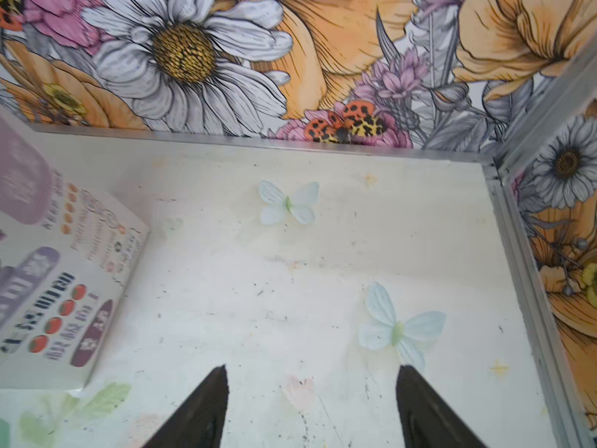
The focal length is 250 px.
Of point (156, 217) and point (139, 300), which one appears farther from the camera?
point (156, 217)

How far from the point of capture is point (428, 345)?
0.299 metres

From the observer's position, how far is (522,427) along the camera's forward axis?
0.828ft

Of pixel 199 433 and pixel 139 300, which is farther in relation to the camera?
pixel 139 300

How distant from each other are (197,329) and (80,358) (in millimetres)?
122

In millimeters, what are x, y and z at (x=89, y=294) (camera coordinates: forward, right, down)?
(292, -234, 74)

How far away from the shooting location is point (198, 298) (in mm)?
347

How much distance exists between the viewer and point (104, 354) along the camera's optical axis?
1.053ft

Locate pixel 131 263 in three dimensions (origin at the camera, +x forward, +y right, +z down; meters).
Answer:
(0.360, -0.231, 0.052)

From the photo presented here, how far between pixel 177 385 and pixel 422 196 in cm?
42.9

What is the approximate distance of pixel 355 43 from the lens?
1.179 ft

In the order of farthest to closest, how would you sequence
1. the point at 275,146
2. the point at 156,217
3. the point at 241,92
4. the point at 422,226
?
1. the point at 275,146
2. the point at 241,92
3. the point at 156,217
4. the point at 422,226

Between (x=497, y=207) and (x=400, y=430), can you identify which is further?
(x=497, y=207)

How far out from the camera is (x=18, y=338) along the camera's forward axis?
23.4 centimetres

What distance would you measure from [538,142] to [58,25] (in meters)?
0.764

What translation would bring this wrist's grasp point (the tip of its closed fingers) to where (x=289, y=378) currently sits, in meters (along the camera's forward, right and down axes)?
(0.201, -0.015, 0.117)

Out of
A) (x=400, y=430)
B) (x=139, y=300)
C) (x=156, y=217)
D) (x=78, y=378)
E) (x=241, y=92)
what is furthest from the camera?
(x=241, y=92)

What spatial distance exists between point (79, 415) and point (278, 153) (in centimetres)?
43.0

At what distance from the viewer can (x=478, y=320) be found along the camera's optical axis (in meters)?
0.310

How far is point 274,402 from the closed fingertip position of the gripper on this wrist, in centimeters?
23.6

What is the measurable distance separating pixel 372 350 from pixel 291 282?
13.4 centimetres

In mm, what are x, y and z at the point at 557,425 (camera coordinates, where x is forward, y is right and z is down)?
(255, 294, 212)

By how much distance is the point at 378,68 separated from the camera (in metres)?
0.381

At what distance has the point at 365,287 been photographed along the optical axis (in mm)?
341

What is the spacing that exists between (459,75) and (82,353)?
1.966 ft

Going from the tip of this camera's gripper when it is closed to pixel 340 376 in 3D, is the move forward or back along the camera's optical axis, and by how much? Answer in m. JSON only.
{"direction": "forward", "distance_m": 0.198}

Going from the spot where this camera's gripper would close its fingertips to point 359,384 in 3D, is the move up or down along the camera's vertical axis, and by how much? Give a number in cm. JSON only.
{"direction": "down", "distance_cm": 12.2}
